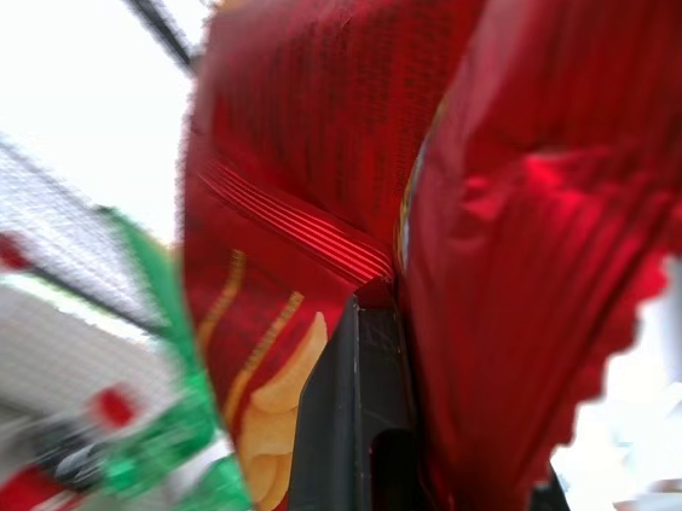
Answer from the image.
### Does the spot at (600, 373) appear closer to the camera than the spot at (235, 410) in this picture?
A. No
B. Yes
B

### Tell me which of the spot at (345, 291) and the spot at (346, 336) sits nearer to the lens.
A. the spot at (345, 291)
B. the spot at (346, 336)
B

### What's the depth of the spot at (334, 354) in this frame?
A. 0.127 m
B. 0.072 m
B

